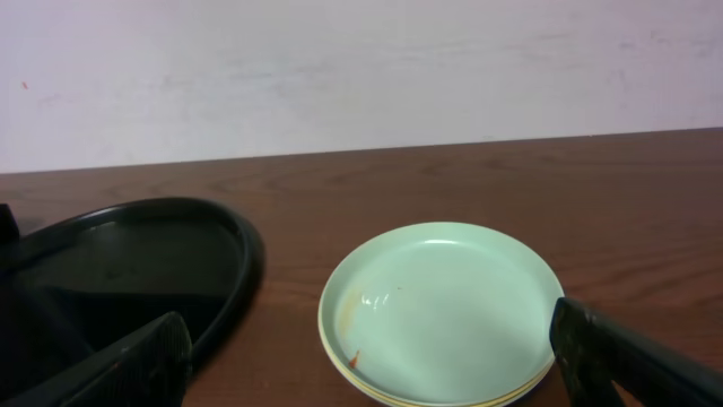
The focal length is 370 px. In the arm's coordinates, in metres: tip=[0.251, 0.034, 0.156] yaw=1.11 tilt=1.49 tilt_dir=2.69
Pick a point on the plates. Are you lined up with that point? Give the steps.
Plates: at (440, 305)
Going straight down, the gripper lands: below the image
Gap right in the image ≈ 0.050 m
Gap up in the image ≈ 0.159 m
Image right, in the arm's axes = (cos(yaw), sin(yaw)) = (cos(1.11), sin(1.11)) = (0.445, 0.896)
Image up, in the arm's axes = (-sin(yaw), cos(yaw)) = (-0.896, 0.445)
Move = gap right × image right + gap up × image up = 0.050 × (0.445, 0.896) + 0.159 × (-0.896, 0.445) = (-0.120, 0.116) m
Goal = tip + move = (0.251, 0.034) + (-0.120, 0.116) = (0.131, 0.150) m
Distance to move = √((-0.120)² + 0.116²) = 0.167 m
Lined up (within 0.02 m)? 0.167 ≥ 0.02, so no
